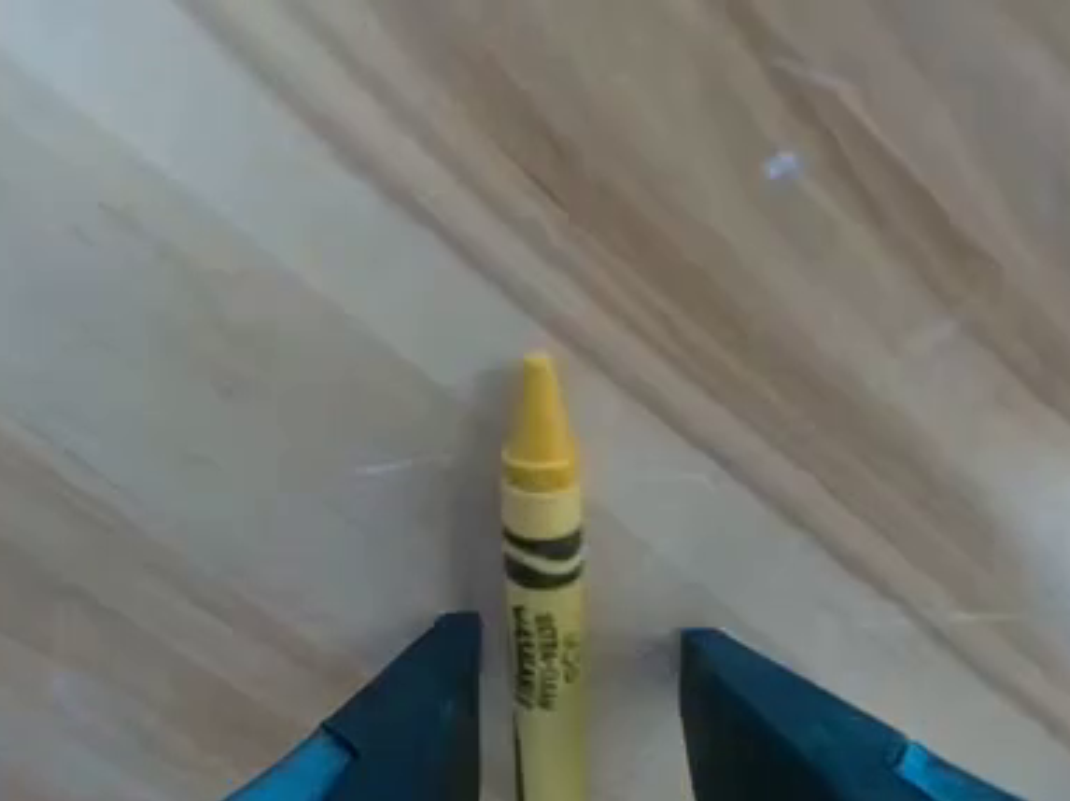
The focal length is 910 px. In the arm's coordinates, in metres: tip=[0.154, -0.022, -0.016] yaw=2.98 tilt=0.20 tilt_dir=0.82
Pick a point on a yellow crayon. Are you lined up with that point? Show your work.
Yellow crayon: pixel (544, 659)
Where the gripper would land: (608, 659)
Offset right in the picture ≈ -0.007 m
Offset up in the picture ≈ 0.005 m
Picture right, in the arm's axes = (cos(yaw), sin(yaw)) = (cos(2.98), sin(2.98)) = (-0.987, 0.161)
Picture up, in the arm's axes = (-sin(yaw), cos(yaw)) = (-0.161, -0.987)
Move = offset right × picture right + offset up × picture up = -0.007 × (-0.987, 0.161) + 0.005 × (-0.161, -0.987) = (0.006, -0.006) m
Goal = tip + move = (0.154, -0.022) + (0.006, -0.006) = (0.160, -0.028) m
Length of the move = √(0.006² + (-0.006)²) = 0.008 m
Lined up (within 0.02 m)? 0.008 < 0.02, so yes
